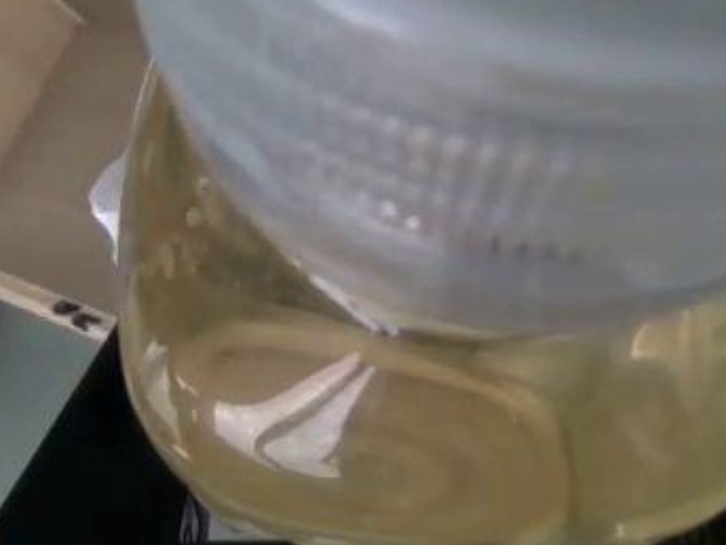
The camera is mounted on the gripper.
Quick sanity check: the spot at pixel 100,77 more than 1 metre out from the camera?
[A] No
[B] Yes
A
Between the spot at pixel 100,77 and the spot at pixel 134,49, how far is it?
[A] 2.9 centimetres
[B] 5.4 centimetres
B
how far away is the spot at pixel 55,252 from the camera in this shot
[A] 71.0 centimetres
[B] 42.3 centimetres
A
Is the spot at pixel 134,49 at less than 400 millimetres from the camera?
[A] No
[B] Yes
A
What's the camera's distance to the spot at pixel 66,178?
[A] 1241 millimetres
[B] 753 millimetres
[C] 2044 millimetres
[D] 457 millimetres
B
